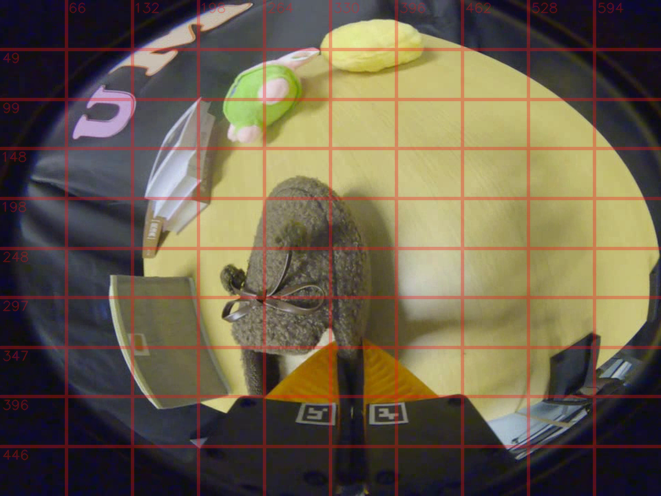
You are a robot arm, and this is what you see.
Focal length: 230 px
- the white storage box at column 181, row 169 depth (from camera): 13in
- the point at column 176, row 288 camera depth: 14in
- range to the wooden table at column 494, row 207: 6in
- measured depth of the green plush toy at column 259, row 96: 9in
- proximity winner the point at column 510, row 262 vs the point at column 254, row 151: the point at column 510, row 262
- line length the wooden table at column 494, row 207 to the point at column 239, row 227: 13in
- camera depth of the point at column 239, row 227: 13in
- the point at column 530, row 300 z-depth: 5in
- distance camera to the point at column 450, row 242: 7in
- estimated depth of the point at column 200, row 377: 11in
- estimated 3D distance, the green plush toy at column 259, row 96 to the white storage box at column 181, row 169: 9in
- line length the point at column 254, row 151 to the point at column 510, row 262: 16in
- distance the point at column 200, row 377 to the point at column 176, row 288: 8in
